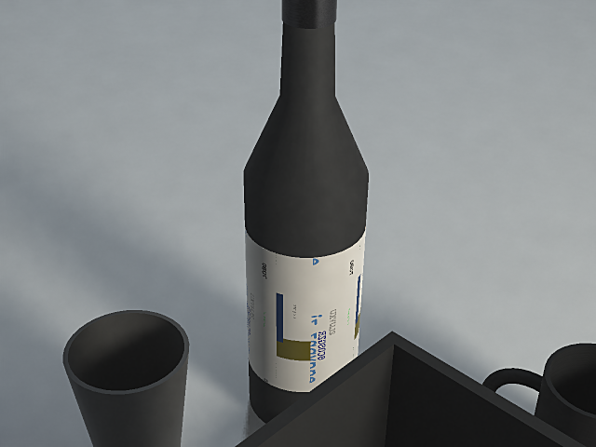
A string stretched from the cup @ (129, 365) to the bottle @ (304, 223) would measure 0.167 m.
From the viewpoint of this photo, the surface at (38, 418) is 0.631 m away.
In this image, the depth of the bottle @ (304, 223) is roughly 0.523 m.
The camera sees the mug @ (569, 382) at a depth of 0.591 m.
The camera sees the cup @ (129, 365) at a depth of 0.600 m.
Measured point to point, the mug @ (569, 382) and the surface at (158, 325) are 0.270 m apart.
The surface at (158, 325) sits 0.582 m from the camera.
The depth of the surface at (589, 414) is 0.525 m.
